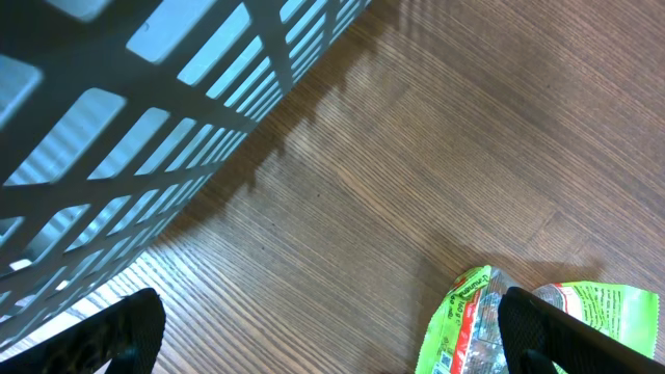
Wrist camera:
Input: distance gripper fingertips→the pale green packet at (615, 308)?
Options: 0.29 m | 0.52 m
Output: 0.29 m
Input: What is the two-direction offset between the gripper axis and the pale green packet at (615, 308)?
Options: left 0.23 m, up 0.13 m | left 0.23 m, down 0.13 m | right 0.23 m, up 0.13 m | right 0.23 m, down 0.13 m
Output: right 0.23 m, down 0.13 m
